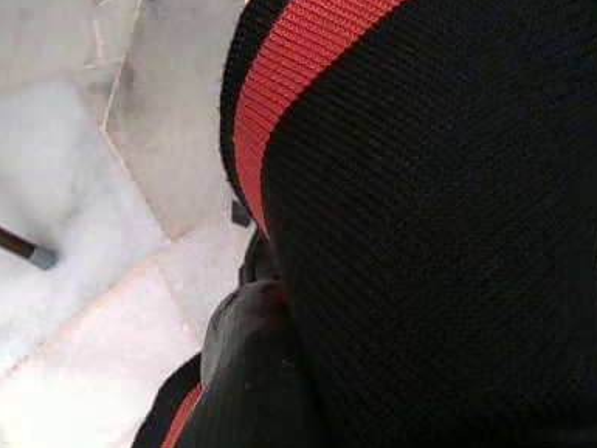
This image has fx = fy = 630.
Q1. Camera-to-point x=548, y=168 range?
(A) 0.046 m (B) 0.032 m (C) 0.065 m (D) 0.091 m
A1. C

Q2. Give me the range from the camera to point x=306, y=374.
(A) 0.062 m (B) 0.029 m
A2. A

Q3. For point x=331, y=214 and point x=39, y=441, which is farther from the camera?
(A) point x=331, y=214 (B) point x=39, y=441
A3. B

Q4. Is point x=2, y=155 or point x=228, y=134 the nearer one?
(A) point x=228, y=134 (B) point x=2, y=155
A4. A

Q5. Can you estimate how far point x=548, y=168 is from point x=306, y=374?
(A) 0.021 m (B) 0.032 m
A5. B

Q6. Report the depth value at point x=524, y=183.
(A) 0.063 m (B) 0.040 m
A6. A

Q7. Measure the straight-line distance from point x=39, y=441 to point x=228, y=134.
(A) 0.446 m (B) 0.712 m (C) 0.175 m (D) 0.279 m
A7. B

